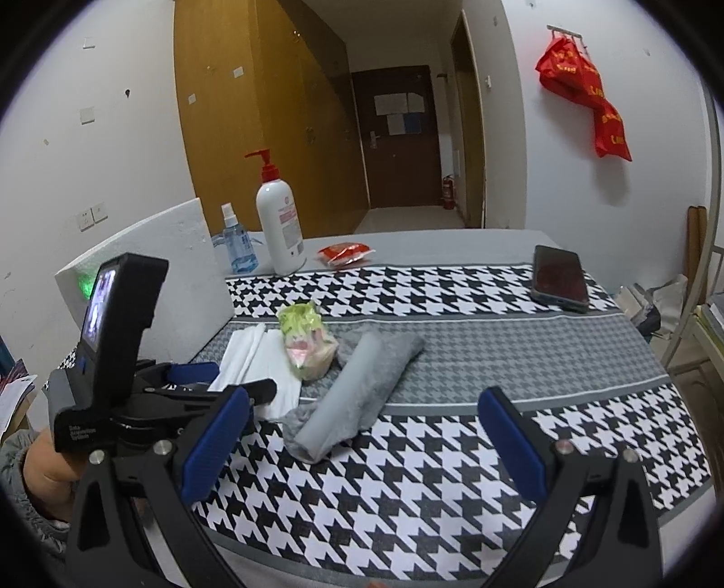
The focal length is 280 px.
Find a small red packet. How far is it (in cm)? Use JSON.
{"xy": [340, 253], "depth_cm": 39.9}
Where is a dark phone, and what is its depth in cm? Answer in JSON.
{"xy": [559, 282], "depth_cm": 27.7}
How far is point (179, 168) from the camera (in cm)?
125.2
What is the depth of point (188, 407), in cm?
12.7
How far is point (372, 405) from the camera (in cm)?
18.3
